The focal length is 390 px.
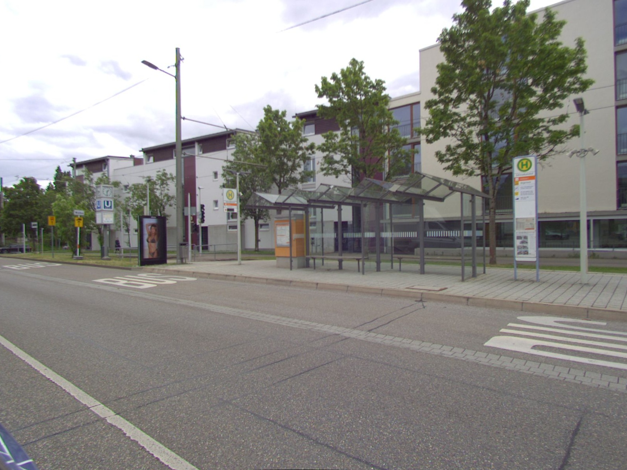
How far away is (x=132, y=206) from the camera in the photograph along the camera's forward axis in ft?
122

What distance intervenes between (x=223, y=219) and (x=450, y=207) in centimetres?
2053

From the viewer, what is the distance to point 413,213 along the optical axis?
2733cm

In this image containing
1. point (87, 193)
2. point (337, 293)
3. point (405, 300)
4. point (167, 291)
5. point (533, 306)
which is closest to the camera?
point (533, 306)

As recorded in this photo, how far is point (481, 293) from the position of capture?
8.38m

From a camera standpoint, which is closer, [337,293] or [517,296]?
[517,296]

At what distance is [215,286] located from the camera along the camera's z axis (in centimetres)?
1173

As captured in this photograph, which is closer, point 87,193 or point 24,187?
point 87,193

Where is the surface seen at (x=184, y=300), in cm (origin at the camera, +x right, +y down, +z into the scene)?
(-321, 159, 964)

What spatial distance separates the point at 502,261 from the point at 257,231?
62.4ft

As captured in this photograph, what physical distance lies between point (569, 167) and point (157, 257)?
72.7ft

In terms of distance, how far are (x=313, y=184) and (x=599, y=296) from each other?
2502 centimetres

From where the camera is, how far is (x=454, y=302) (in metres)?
8.19

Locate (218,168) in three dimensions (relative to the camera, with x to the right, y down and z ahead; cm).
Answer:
(-901, -614, 3687)

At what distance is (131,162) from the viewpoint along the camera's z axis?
48.4 m

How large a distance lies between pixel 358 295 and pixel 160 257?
12.9 meters

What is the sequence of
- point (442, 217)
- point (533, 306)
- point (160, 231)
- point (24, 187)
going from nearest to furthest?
point (533, 306) → point (160, 231) → point (442, 217) → point (24, 187)

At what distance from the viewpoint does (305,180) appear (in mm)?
26328

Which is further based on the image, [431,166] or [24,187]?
[24,187]

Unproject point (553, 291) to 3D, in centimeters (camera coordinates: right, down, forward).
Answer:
(504, 117, 836)

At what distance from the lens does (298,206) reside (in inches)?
555

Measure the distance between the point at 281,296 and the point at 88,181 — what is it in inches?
1684

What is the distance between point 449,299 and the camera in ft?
27.2
